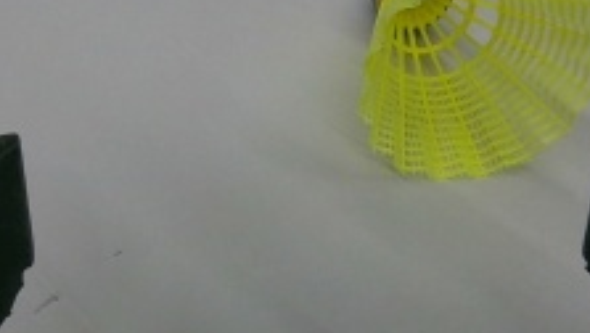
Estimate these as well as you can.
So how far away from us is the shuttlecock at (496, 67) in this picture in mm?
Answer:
It's 174 mm away.
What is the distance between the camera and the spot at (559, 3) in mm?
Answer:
About 149 mm from the camera.
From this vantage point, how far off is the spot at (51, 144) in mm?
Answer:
About 158 mm.
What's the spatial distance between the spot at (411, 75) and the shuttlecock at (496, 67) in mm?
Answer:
Roughly 25 mm.
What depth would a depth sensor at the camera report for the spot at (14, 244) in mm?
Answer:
79 mm, roughly.
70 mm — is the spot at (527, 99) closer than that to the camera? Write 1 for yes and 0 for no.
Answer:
0
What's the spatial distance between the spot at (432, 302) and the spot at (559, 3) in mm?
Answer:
82 mm
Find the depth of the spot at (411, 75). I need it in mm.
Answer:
About 185 mm from the camera.
